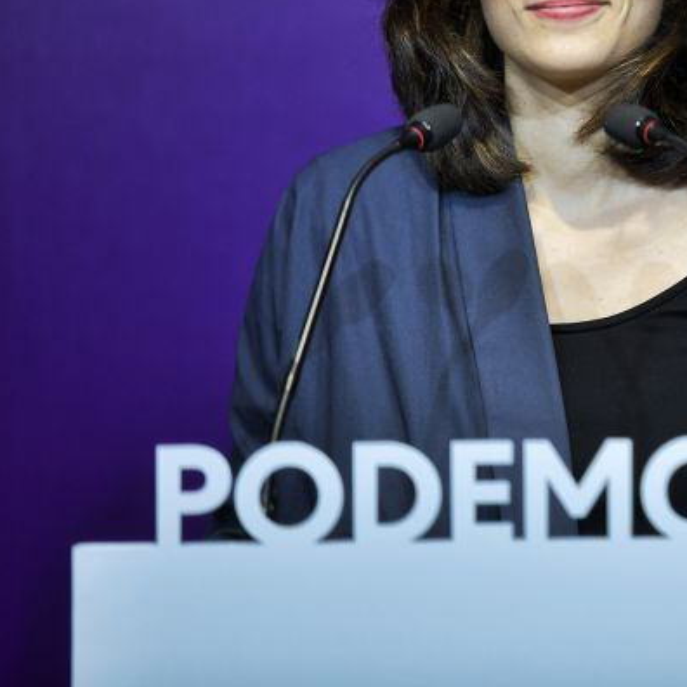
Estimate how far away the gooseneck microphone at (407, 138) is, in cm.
546.7
